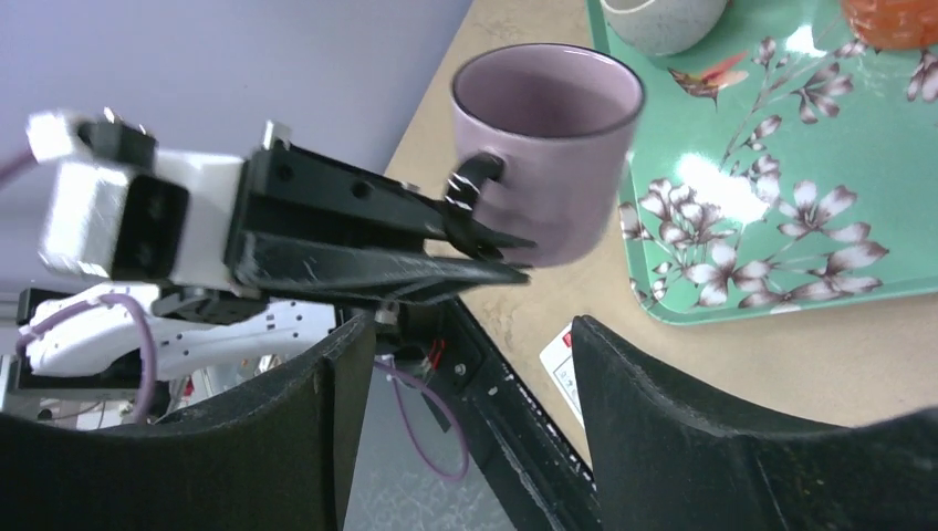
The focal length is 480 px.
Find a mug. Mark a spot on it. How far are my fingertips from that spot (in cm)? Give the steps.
Where the fingertips would meet: at (472, 322), depth ≈ 15.0 cm
Mug: at (553, 145), depth ≈ 19.6 cm
Forward = object depth - fingertip depth = 19.6 - 15.0 = 4.6 cm
Right of the fingertips ≈ 3.3 cm
Down from the fingertips ≈ -6.7 cm
Straight-line distance = √(forward² + right² + down²) = √(4.6² + 3.3² + (-6.7)²) = 8.8 cm
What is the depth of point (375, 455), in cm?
68.6
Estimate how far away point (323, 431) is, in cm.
9.9
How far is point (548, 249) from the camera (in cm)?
23.5
